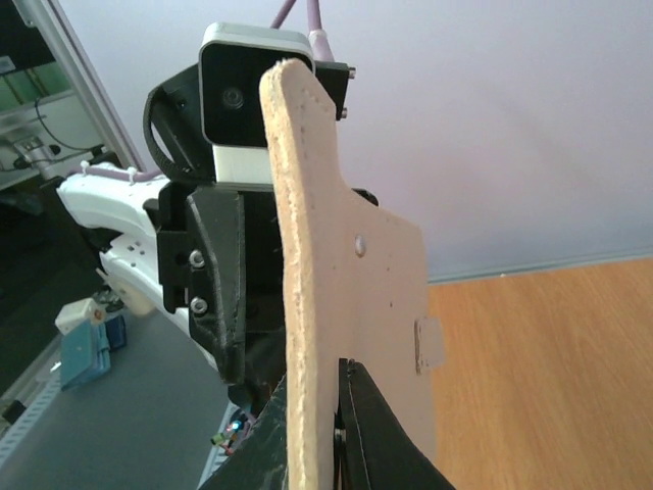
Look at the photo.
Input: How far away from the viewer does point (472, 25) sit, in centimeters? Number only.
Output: 52.5
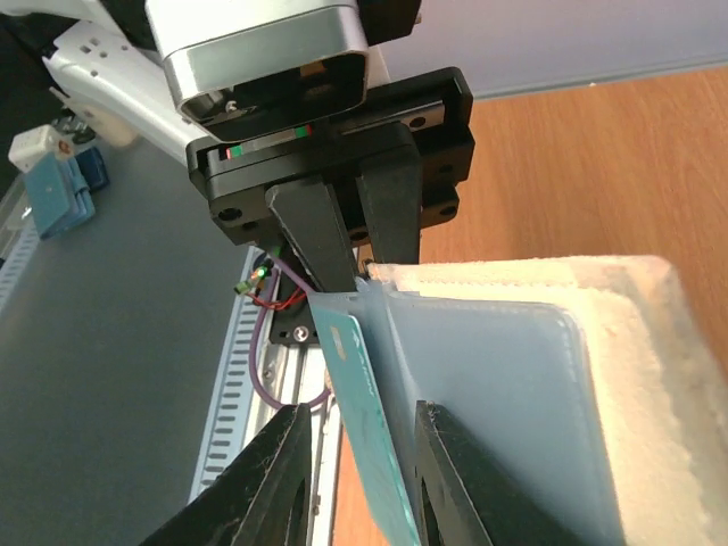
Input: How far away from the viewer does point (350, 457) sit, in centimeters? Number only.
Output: 37.8
